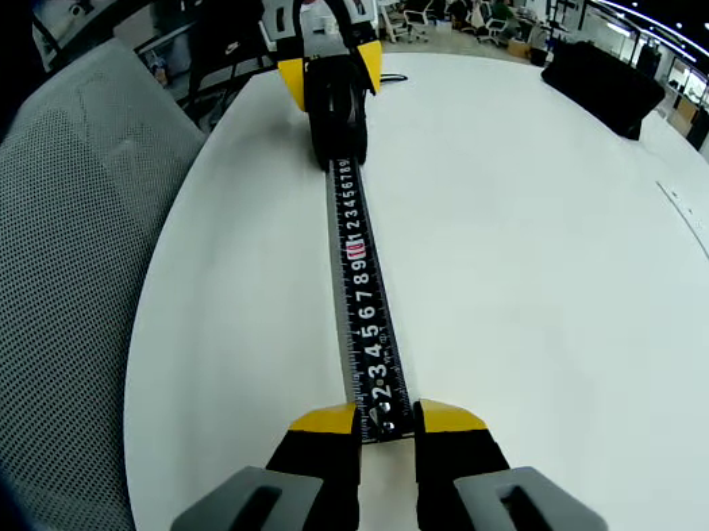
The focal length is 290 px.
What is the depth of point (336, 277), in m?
0.16
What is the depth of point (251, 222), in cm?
19.6
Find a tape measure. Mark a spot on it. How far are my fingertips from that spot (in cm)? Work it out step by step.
Where the fingertips would meet: pixel (388, 399), depth ≈ 12.5 cm
Tape measure: pixel (385, 407), depth ≈ 11.0 cm
Ahead = object depth - fingertip depth = 11.0 - 12.5 = -1.5 cm
Right of the fingertips ≈ -0.2 cm
Down from the fingertips ≈ -0.4 cm
Straight-line distance = √(ahead² + right² + down²) = √((-1.5)² + (-0.2)² + (-0.4)²) = 1.6 cm
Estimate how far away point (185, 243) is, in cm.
18.7
